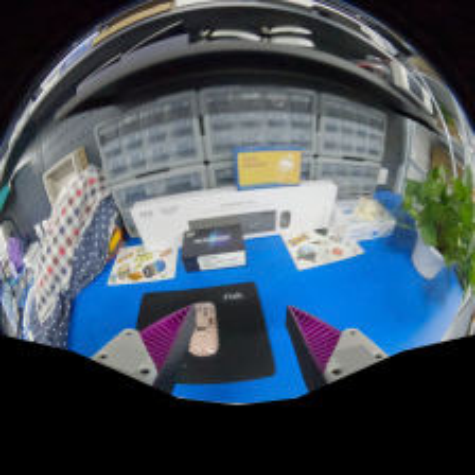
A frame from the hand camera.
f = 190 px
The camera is 328 millimetres above the table.
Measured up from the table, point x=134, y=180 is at 197 millimetres.
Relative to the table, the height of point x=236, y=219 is 69 millimetres.
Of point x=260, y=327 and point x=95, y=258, point x=95, y=258 is higher.
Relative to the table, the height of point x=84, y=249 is 97 millimetres.
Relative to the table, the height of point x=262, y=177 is 175 millimetres.
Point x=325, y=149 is 225 millimetres above the table.
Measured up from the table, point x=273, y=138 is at 253 millimetres.
